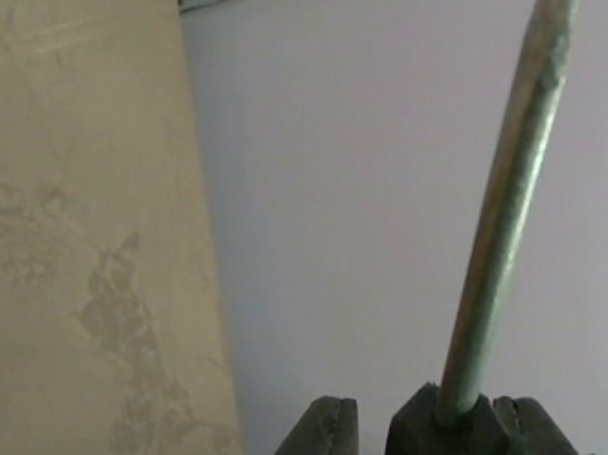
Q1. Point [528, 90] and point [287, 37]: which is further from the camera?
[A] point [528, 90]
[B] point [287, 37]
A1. [B]

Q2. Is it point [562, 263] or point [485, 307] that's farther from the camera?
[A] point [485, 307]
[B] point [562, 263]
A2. [B]

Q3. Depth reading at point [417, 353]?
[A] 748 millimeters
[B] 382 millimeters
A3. [A]

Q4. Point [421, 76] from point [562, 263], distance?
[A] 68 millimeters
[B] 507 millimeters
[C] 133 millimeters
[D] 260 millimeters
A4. [D]

